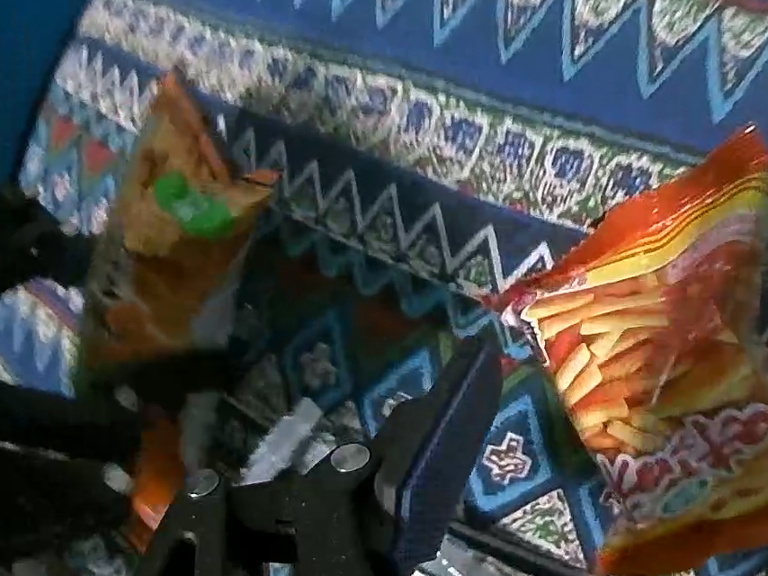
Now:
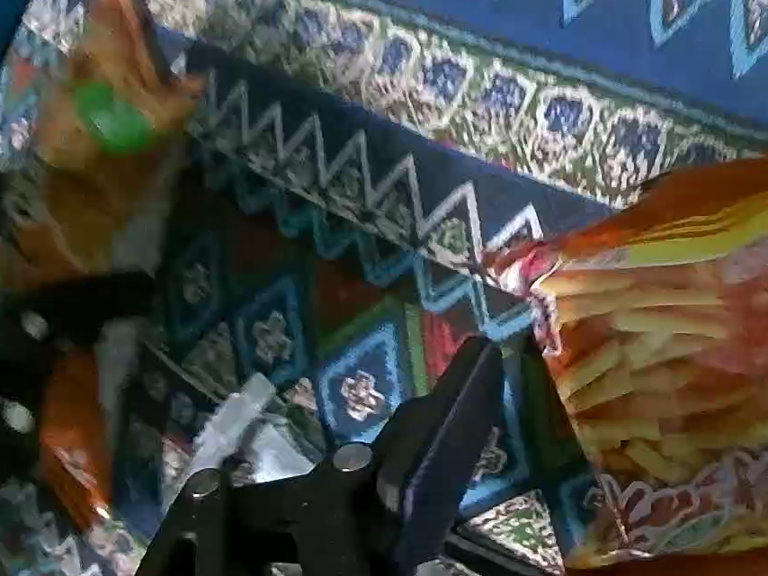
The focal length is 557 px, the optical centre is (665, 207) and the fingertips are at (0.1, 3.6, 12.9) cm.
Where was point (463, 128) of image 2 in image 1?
[482, 178]
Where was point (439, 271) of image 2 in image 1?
[467, 302]
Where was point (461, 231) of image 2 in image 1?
[485, 267]
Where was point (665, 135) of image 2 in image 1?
[655, 177]
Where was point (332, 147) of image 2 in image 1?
[366, 197]
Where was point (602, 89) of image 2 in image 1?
[600, 139]
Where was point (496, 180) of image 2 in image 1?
[513, 222]
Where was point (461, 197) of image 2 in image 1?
[484, 238]
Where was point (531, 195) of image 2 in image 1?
[544, 234]
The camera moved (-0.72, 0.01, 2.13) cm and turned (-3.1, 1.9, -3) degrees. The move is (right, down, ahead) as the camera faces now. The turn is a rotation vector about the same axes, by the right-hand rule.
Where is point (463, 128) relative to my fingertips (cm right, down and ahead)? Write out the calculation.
In image 1: (482, 178)
Lens distortion: small
Corrected for the turn = (482, 178) rotated by (3.1, -1.9, 3) degrees = (463, 137)
Disparity in y = 137 − 128 = 9 px, too small to triangulate
Depth ≈ 13.7 cm
Right of the camera ≈ -5.2 cm
Down from the camera ≈ -2.1 cm
From the fingertips = (right, down, depth) − fingertips = (-5.2, -2.1, 13.7) − (0.1, 3.6, 12.9) = (-5.3, -5.7, 0.8) cm
Is that point where the fingertips would close? no
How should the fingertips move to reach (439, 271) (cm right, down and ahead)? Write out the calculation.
In image 1: (467, 302)
Lens distortion: too large to triangulate
Depth ≈ 13.4 cm
Right of the camera ≈ -5.8 cm
Down from the camera ≈ 1.6 cm
From the fingertips = (right, down, depth) − fingertips = (-5.8, 1.6, 13.4) − (0.1, 3.6, 12.9) = (-5.9, -2.0, 0.5) cm
Is that point where the fingertips would close? no
